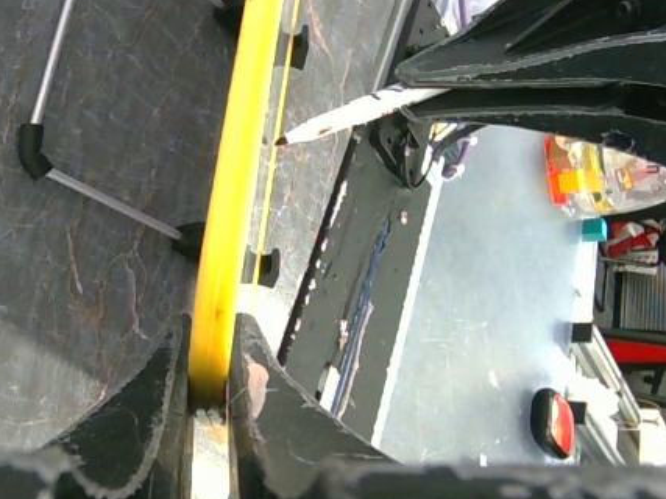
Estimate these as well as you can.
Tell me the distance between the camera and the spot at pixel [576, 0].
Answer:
About 0.262 metres
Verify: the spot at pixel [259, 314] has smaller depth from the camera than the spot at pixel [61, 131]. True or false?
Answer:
False
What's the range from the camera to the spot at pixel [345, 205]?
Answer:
About 0.518 metres
